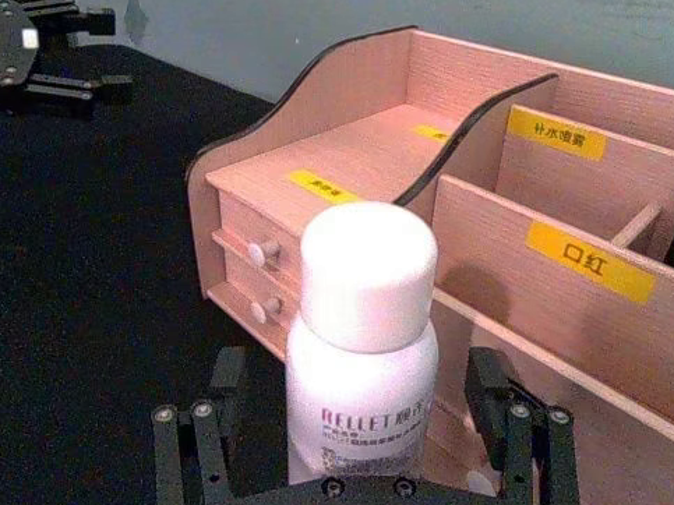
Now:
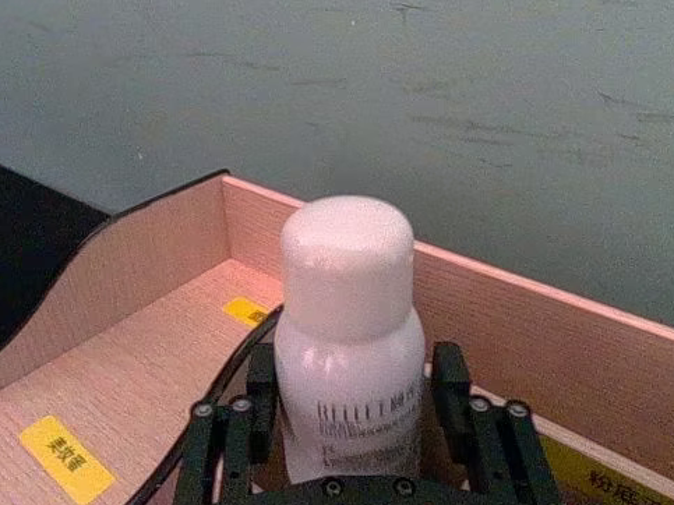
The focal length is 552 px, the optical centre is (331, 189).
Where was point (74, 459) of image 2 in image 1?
[333, 191]
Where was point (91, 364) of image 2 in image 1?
[321, 148]
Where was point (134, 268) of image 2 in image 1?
[348, 88]
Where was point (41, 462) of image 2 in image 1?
[310, 190]
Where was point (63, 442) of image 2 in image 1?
[321, 183]
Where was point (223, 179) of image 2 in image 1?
[413, 31]
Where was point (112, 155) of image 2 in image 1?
[266, 41]
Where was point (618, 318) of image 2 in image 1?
out of view
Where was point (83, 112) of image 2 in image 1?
[244, 1]
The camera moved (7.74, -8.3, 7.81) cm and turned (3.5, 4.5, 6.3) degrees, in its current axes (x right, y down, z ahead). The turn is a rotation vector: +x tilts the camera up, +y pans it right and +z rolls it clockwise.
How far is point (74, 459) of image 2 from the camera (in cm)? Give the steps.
Same point in image 1: (333, 191)
Lens distortion: small
With the camera's turn undone = (333, 191) rotated by (-3.5, -4.5, -6.3) degrees = (292, 227)
Parallax in y = 227 - 459 = -232 px
Pixels from centre = 227 - 189 = 38 px
Depth = (focal length * move down - pixels from centre * move ahead) / parallax = (552 * (-8.3) - 38 * 7.81) / (-232) = (-4581.6 - 296.78) / (-232) = -4878.38 / (-232) = 21.0 cm
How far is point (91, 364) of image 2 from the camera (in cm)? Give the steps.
Same point in image 1: (321, 148)
Lens distortion: small
With the camera's turn undone = (321, 148) rotated by (-3.5, -4.5, -6.3) degrees = (275, 185)
Parallax in x = 275 - 91 = 184 px
Pixels from centre = 275 - 331 = -56 px
Depth = (focal length * move right - pixels from centre * move ahead) / parallax = (552 * 7.74 - (-56) * 7.81) / 184 = (4272.48 - (-437.36)) / 184 = 4709.84 / 184 = 25.6 cm
